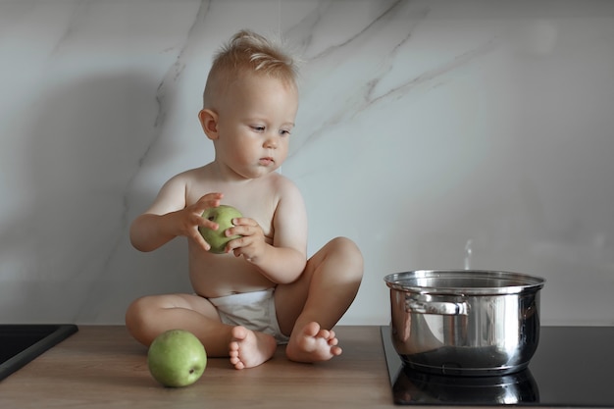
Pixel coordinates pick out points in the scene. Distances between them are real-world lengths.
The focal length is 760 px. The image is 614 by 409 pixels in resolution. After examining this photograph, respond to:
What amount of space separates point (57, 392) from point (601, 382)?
2.48ft

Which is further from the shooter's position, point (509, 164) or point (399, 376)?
point (509, 164)

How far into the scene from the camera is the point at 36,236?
1565 millimetres

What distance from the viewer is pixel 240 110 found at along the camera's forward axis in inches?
52.2

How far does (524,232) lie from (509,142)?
181 mm

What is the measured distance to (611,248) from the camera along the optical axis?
4.91 ft

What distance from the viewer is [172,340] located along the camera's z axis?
3.52ft

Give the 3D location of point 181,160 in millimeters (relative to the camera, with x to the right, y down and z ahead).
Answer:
(-254, -90, 1545)

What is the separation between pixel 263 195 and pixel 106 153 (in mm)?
371

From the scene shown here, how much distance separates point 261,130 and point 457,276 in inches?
16.7

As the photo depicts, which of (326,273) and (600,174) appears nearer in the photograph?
(326,273)

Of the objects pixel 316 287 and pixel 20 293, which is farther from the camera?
pixel 20 293

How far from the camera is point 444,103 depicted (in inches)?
59.4

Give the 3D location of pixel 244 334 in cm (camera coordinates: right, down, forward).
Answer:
(-10, 20, 117)

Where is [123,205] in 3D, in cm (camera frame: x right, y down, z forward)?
(-38, 0, 155)

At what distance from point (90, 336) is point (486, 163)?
2.74 feet

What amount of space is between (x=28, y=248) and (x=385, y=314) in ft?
2.44

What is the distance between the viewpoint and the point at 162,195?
1.40 m

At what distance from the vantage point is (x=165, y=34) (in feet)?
5.05

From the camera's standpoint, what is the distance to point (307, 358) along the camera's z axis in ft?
3.88

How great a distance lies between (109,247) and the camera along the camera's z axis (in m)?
1.56
